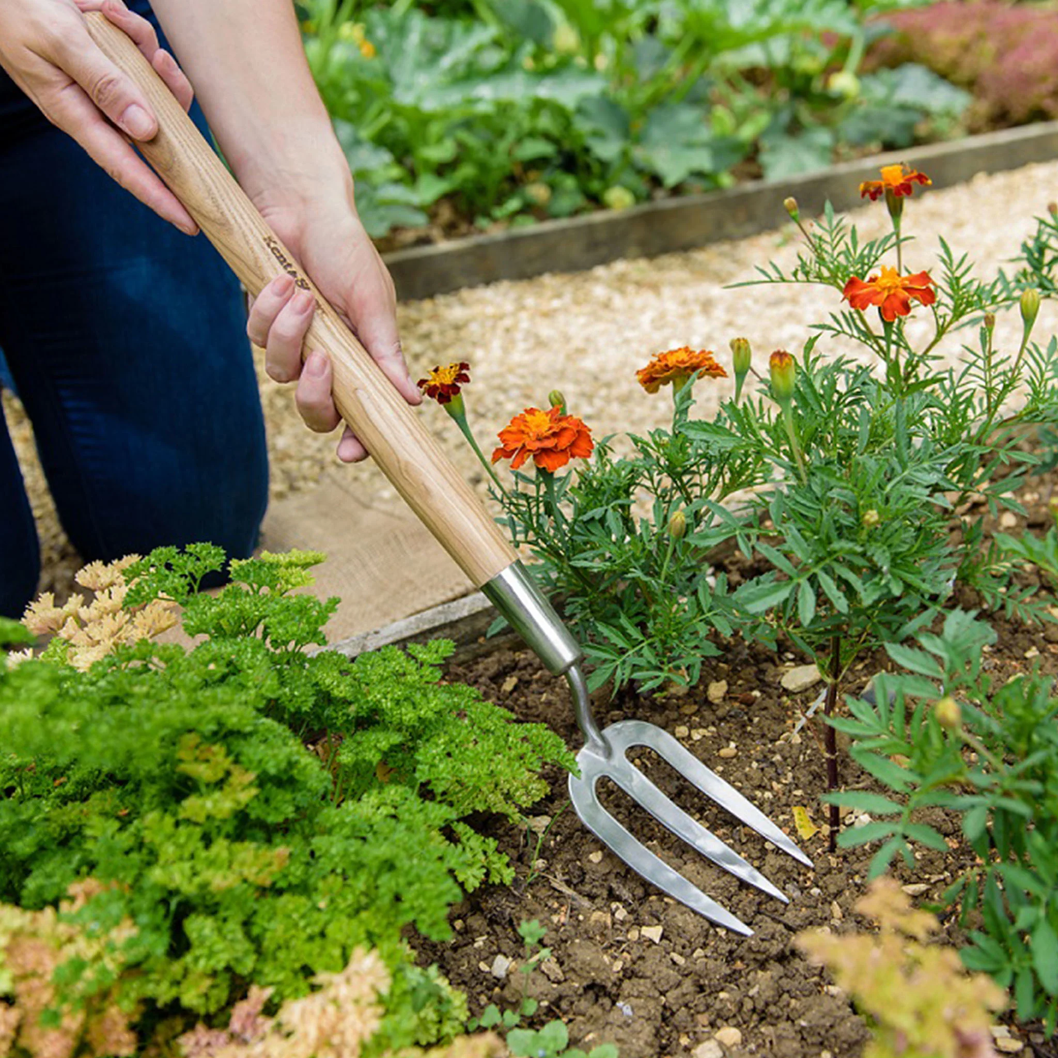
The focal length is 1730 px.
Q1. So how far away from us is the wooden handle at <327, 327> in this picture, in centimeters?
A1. approx. 78.7 centimeters

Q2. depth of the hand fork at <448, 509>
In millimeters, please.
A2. approx. 760 millimeters

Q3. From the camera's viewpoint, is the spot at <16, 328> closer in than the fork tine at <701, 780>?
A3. no

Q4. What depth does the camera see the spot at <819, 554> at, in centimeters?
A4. approx. 71.3 centimeters

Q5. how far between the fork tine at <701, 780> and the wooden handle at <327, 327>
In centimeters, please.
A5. approx. 26.7 centimeters

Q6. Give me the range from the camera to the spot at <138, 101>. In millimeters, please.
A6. approx. 774 millimeters

